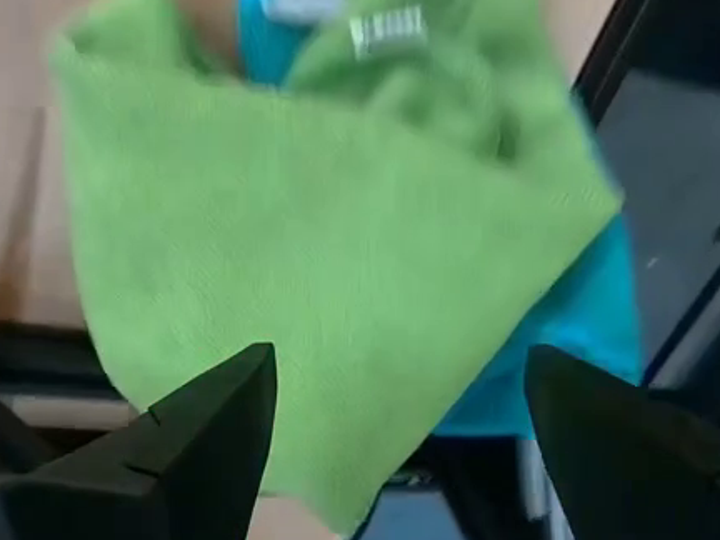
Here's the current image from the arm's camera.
Depth of the spot at pixel x=392, y=80 from the viewer? Roughly is fine. Say it as you would aloud.
Answer: Sixteen centimetres
Of the spot at pixel x=75, y=67 and the spot at pixel x=472, y=450, which is a longer way from the camera?
Answer: The spot at pixel x=472, y=450
Which of the spot at pixel x=539, y=164 and the spot at pixel x=105, y=10 is at the front, depth-wise?
Answer: The spot at pixel x=105, y=10
Okay, how far behind the spot at pixel x=679, y=499 does the spot at pixel x=204, y=355 sit? Roughly is fine. Say it as you would aloud.
Answer: Nine centimetres
Tell me how far it is between the spot at pixel x=105, y=10 and the spot at pixel x=472, y=450. Roughly is fine. Say it as you would aloud.
Answer: Twenty-one centimetres
